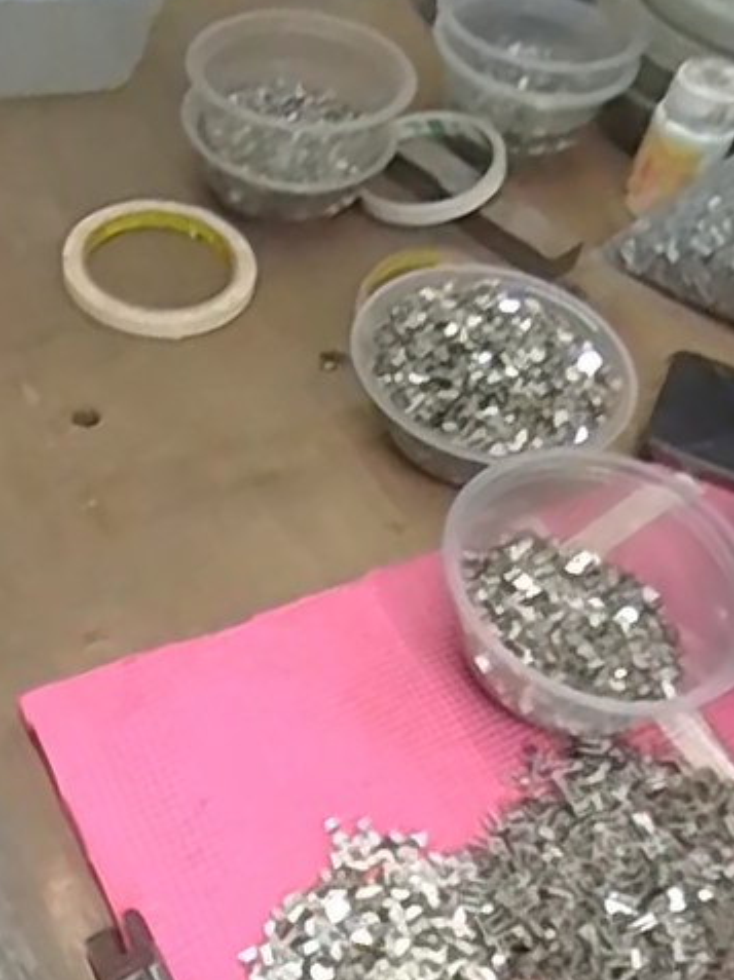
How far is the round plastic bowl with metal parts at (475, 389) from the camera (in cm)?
54.7
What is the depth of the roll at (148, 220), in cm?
62.1
